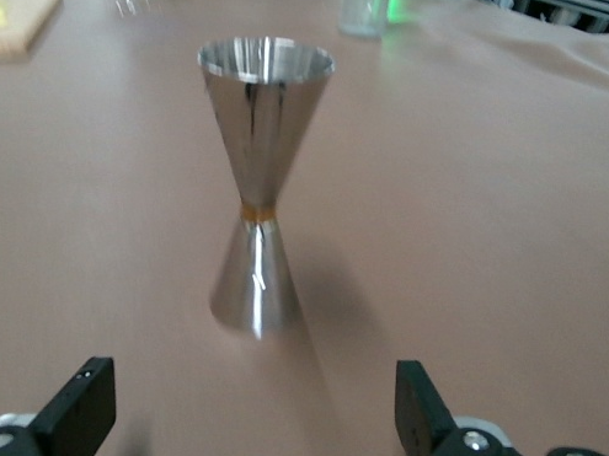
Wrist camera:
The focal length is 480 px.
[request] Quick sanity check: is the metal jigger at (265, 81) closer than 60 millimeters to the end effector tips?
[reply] No.
